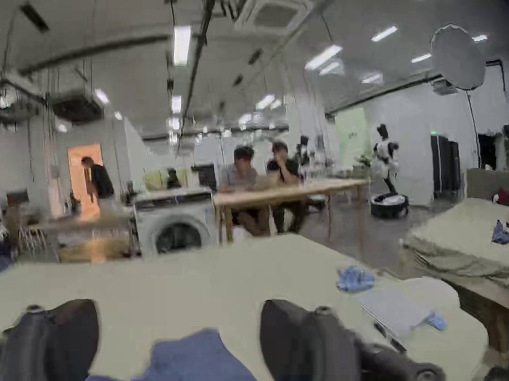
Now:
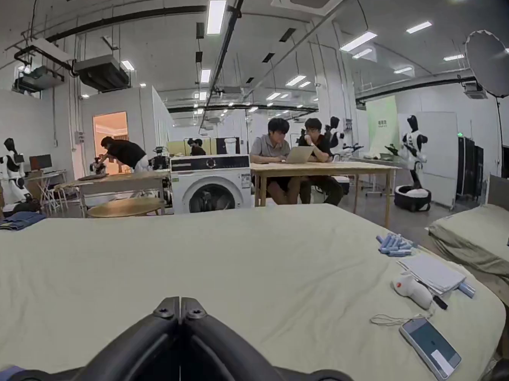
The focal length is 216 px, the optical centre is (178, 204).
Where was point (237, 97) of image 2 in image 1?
[210, 122]
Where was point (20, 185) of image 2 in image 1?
out of view
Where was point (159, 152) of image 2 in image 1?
[130, 187]
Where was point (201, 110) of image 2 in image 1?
[175, 138]
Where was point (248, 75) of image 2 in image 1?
[219, 100]
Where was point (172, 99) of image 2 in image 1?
[146, 128]
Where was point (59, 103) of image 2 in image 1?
[34, 137]
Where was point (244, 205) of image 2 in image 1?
[209, 241]
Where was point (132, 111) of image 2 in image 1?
[106, 143]
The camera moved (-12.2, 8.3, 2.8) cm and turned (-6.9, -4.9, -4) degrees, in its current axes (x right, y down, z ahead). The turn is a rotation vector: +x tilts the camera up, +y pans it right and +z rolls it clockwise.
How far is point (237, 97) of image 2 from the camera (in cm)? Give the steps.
In image 1: (210, 122)
Lens distortion: too large to triangulate
Estimated depth ≈ 795.8 cm
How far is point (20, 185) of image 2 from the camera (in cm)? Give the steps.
In image 1: out of view, so can't triangulate
Estimated depth ≈ 323.1 cm
